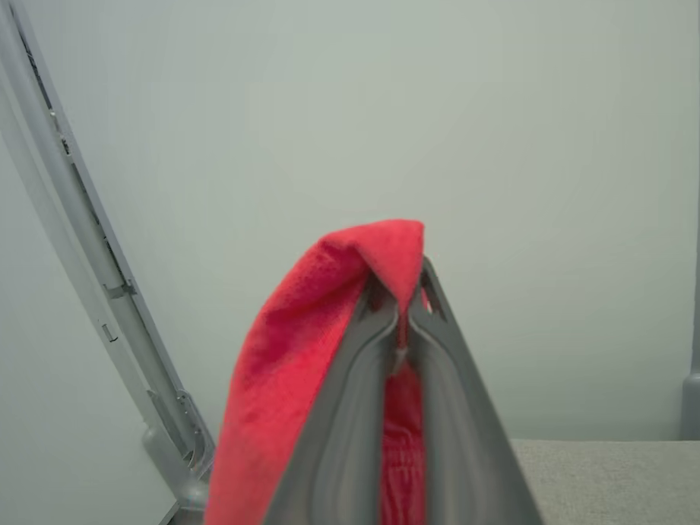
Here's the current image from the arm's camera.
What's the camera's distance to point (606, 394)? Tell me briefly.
Roughly 54.4 centimetres.
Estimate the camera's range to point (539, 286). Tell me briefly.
About 51.9 centimetres from the camera.
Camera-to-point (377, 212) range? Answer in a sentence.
It's roughly 55.9 centimetres from the lens.
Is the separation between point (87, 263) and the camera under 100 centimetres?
Yes
